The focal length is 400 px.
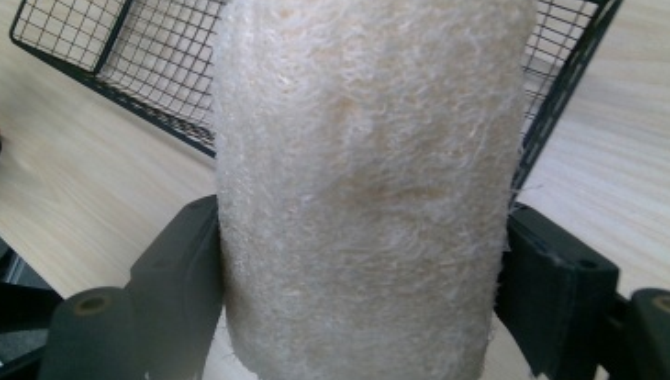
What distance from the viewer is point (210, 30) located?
334 mm

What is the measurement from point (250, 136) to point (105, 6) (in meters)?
0.41

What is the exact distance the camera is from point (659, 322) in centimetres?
6.0

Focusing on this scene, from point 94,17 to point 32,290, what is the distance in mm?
402

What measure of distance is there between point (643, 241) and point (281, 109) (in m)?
0.24

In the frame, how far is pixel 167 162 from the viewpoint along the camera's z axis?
1.086ft

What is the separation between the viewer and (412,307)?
0.229 feet

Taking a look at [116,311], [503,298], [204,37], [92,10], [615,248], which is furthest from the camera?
[92,10]

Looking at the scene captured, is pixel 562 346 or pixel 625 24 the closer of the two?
pixel 562 346

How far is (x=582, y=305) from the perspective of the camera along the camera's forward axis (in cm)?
6.9

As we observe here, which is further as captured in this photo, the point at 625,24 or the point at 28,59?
the point at 28,59

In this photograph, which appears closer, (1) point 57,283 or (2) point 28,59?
(1) point 57,283

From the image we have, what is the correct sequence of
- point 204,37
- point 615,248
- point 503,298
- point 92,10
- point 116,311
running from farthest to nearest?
point 92,10, point 204,37, point 615,248, point 503,298, point 116,311

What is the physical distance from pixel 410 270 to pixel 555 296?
0.088 ft

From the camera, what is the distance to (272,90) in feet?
0.20

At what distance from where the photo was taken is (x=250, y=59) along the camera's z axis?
6.2 centimetres

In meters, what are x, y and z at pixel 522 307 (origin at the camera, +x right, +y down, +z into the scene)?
(0.038, 0.024, 0.082)

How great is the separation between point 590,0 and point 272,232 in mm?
239

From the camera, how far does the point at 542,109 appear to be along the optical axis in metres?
0.25

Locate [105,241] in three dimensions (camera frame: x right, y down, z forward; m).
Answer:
(-0.204, 0.046, 0.343)

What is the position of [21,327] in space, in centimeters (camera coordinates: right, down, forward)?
(-44.4, 19.5, 53.7)

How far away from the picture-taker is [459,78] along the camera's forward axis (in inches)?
2.35
